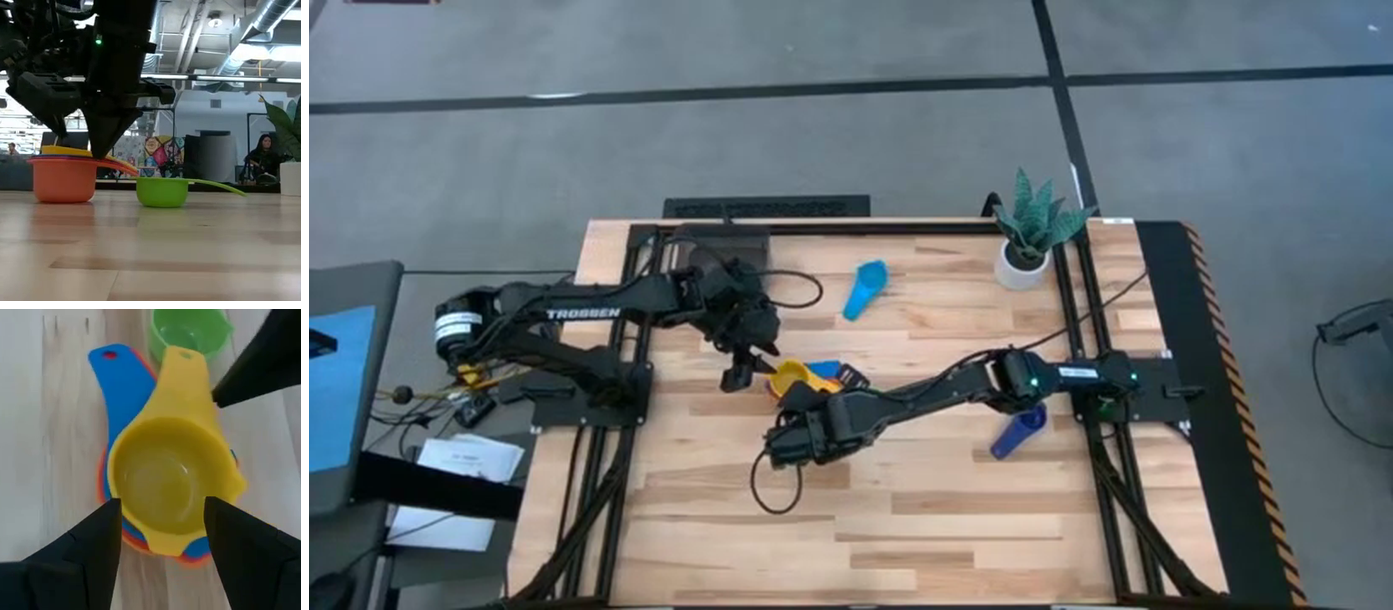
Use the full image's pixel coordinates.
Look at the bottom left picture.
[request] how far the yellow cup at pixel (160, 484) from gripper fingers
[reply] I estimate 64mm.
